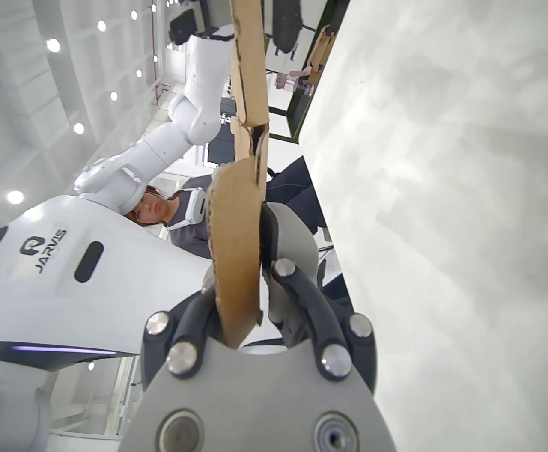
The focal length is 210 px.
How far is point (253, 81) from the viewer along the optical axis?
87mm

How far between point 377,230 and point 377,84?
0.258 metres

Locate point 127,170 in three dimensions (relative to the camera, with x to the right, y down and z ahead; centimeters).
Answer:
(-33.3, -10.0, 46.1)

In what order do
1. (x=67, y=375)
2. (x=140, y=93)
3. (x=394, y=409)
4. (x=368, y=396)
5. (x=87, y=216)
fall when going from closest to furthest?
(x=368, y=396), (x=394, y=409), (x=87, y=216), (x=67, y=375), (x=140, y=93)

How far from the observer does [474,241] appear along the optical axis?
0.189m

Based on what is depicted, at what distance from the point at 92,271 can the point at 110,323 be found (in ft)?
0.289

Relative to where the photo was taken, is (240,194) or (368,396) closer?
(368,396)

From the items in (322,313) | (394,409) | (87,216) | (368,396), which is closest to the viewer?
(368,396)

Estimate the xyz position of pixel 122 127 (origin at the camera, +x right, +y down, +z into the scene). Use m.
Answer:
(-3.802, -2.232, 5.045)

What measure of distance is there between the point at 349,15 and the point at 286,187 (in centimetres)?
56.9

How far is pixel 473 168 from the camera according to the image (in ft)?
0.647

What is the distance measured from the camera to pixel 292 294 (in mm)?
79

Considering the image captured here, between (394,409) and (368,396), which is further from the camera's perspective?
(394,409)

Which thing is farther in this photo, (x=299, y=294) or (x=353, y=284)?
(x=353, y=284)

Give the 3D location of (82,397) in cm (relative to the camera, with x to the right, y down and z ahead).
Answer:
(-363.8, 357.5, 338.6)

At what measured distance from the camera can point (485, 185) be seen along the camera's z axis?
0.605ft

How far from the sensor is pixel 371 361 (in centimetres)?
6.1

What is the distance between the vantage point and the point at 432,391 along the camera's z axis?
8.03 inches

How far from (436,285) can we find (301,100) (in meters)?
1.209

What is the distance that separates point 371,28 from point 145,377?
0.555m

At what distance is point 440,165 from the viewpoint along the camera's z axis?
0.764 ft

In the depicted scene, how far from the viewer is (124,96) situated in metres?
4.912

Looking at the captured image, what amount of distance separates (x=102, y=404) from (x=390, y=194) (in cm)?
609.2
